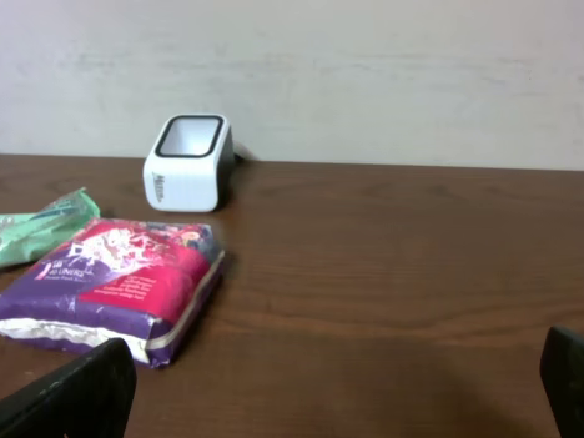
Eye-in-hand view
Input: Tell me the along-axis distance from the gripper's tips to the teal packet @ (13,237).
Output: around 26.8 cm
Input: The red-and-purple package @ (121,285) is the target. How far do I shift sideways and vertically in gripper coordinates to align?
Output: left 15.0 cm and down 8.9 cm
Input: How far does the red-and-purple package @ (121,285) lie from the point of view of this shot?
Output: around 28.8 cm
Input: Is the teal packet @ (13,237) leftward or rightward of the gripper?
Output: left
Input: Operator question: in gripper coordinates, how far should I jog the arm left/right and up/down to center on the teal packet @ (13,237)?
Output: left 30.4 cm and down 10.1 cm
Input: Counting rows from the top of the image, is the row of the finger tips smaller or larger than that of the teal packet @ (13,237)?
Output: larger
